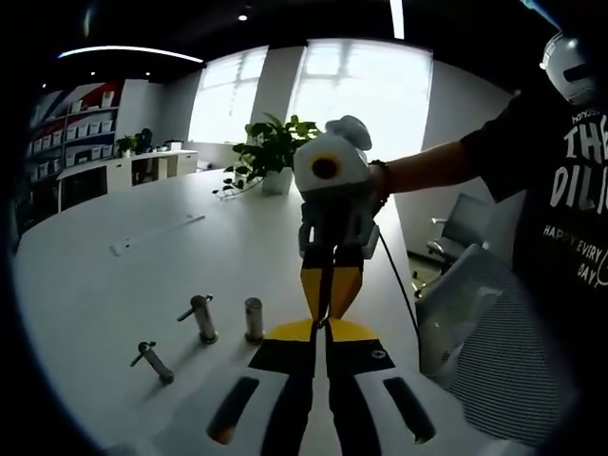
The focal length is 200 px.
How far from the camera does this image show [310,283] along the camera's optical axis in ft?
0.55

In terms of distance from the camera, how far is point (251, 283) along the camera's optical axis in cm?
32.3

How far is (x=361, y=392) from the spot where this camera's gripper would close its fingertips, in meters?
0.07

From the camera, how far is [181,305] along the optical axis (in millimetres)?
234

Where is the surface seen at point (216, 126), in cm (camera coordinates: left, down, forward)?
(186.9, -194.0, 301.9)

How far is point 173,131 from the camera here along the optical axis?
10.964 ft

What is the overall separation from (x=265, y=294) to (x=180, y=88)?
5389 millimetres

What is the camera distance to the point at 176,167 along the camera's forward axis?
244.2cm

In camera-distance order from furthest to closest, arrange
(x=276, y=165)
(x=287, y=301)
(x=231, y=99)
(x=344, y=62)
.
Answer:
(x=231, y=99)
(x=344, y=62)
(x=276, y=165)
(x=287, y=301)

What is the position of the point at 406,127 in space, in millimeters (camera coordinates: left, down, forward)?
(-1069, -1245, 2011)

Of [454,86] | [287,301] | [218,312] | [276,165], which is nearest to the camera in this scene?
[218,312]

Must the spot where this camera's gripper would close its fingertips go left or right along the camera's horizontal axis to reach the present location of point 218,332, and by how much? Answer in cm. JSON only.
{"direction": "left", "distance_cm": 13.1}

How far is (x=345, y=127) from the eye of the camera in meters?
0.19

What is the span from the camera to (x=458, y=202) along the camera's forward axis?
1.72m

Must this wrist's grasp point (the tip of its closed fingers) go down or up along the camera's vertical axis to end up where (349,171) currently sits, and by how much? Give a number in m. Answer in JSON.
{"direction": "up", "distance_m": 0.116}

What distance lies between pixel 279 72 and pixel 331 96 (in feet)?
3.10

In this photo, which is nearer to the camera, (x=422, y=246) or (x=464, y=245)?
(x=464, y=245)

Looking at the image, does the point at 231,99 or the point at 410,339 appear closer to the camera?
the point at 410,339

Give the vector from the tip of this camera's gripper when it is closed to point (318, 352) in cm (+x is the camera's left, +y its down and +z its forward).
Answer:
(0.1, 9.7, 10.9)

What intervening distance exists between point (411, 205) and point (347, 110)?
4.761ft

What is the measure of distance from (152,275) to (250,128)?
0.75 m

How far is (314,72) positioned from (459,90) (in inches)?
76.97

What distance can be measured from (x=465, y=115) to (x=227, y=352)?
278.7 cm

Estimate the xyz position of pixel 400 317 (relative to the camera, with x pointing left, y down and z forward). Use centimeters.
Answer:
(-14.5, 15.0, 30.5)

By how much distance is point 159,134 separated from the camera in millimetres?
3488

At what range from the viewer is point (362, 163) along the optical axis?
18.6 centimetres

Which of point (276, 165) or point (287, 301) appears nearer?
point (287, 301)
